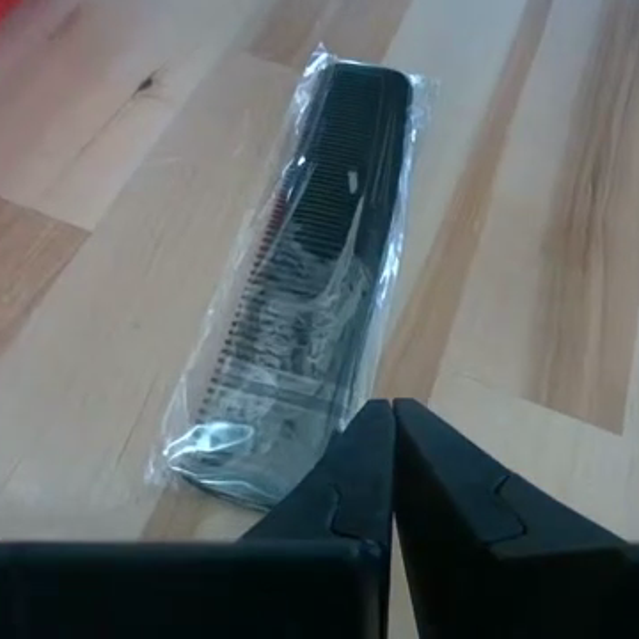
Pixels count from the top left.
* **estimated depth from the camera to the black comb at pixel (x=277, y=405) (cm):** 12
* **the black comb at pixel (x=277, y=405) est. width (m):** 0.03
